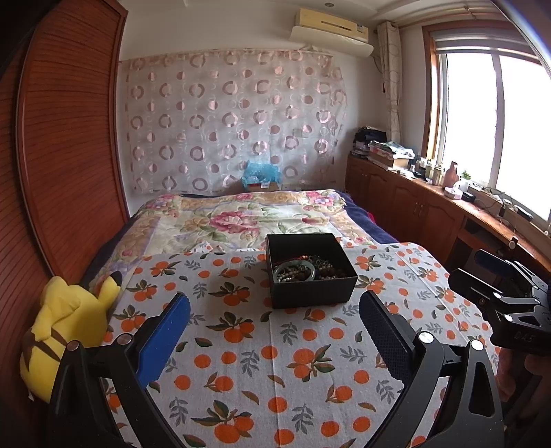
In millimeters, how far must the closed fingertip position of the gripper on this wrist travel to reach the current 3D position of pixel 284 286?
157

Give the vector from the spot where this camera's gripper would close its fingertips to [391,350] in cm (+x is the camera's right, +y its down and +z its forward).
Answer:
(4.8, 1.3, -6.2)

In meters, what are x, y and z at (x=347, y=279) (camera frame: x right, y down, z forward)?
(0.106, 0.066, 0.291)

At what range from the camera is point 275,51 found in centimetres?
149.5

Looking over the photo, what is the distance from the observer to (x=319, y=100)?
181.5cm

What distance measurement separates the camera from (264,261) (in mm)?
409

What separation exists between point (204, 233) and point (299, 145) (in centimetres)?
147.4

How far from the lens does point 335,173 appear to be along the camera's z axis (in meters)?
2.25

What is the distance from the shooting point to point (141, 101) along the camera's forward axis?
1.46m

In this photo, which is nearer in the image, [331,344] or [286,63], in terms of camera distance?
[331,344]

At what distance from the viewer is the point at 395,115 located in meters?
1.66

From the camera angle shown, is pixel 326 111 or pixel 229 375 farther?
pixel 326 111

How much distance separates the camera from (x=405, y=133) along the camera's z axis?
1707 millimetres

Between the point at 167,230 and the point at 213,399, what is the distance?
100.7 centimetres

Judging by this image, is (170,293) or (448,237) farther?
(448,237)

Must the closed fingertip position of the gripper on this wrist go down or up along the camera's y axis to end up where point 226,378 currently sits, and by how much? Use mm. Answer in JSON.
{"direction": "down", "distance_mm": 138}

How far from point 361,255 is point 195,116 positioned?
6.413 ft

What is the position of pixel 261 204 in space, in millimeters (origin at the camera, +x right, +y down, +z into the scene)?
(-89, -199, 1384)

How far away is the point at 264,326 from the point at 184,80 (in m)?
2.15

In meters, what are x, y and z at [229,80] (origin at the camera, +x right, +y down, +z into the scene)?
(-0.426, -1.448, 1.583)

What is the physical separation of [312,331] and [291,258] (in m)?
0.15

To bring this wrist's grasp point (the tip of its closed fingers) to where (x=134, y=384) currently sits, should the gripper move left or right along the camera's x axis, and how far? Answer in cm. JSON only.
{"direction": "left", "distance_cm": 4.2}

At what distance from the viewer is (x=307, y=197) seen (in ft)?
4.90

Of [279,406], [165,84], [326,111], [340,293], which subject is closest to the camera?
[279,406]

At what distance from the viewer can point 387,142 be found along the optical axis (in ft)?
6.05

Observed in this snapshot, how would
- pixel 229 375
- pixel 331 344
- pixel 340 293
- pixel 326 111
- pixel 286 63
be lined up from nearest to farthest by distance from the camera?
pixel 229 375, pixel 331 344, pixel 340 293, pixel 286 63, pixel 326 111

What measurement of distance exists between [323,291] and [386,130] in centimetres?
225.3
